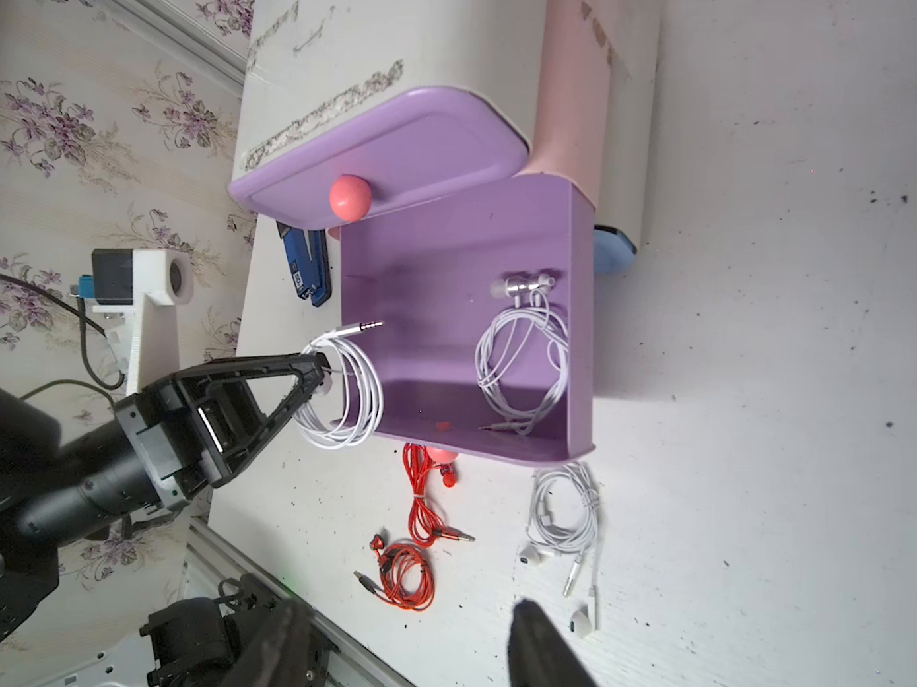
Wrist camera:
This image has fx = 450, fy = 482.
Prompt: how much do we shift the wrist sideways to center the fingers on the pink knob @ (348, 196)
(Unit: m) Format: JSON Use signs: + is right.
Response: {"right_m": -0.028}

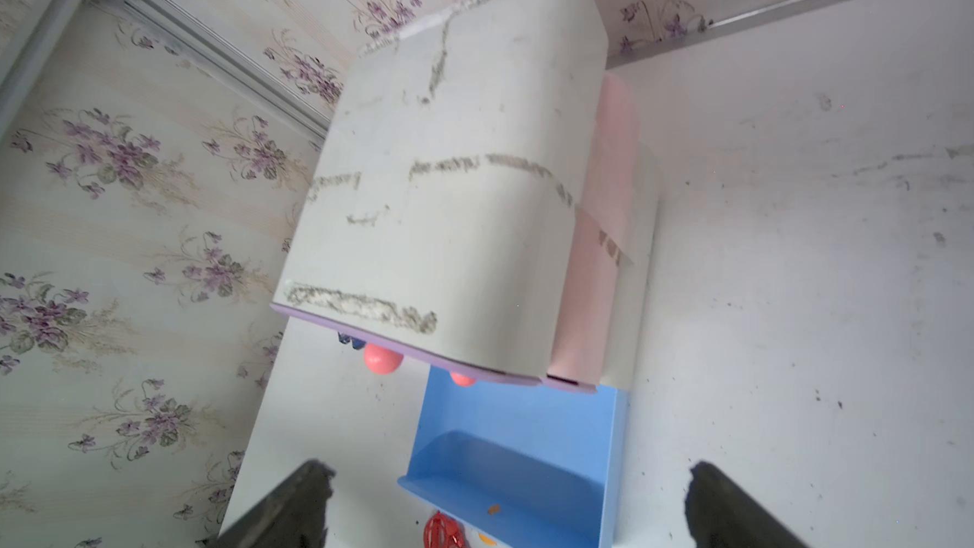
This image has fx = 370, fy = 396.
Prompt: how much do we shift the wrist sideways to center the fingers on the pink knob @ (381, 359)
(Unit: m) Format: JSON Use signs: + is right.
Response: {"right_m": -0.068}

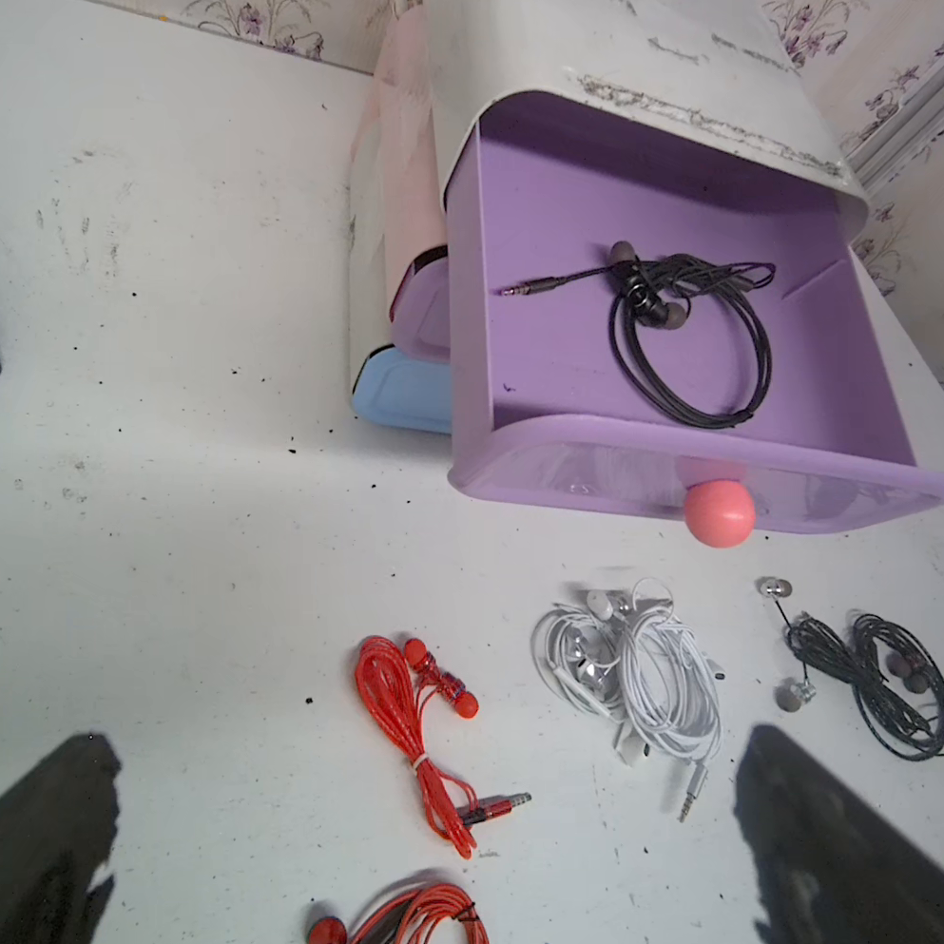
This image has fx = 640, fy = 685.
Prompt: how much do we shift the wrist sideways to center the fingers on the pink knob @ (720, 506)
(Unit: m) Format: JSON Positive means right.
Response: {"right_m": 0.103}

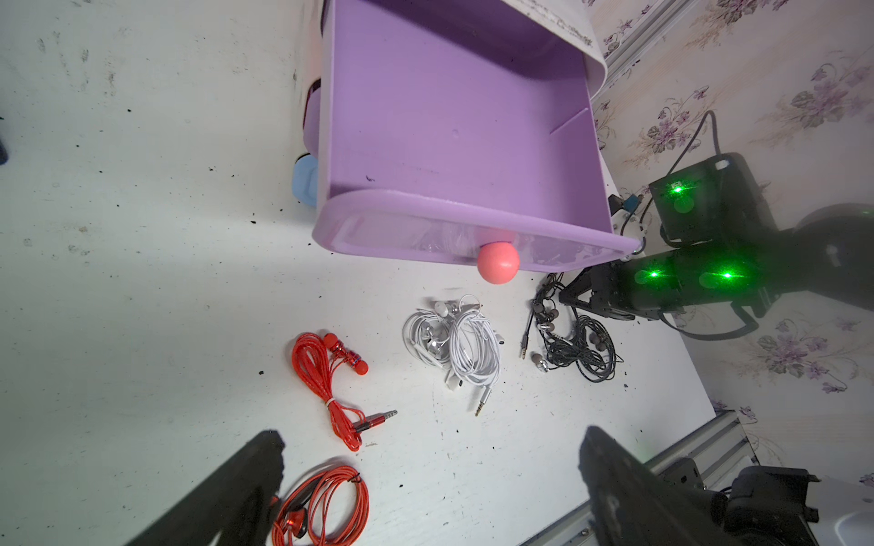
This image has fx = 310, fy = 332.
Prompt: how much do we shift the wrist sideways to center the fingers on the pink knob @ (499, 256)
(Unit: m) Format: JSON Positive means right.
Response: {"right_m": 0.037}

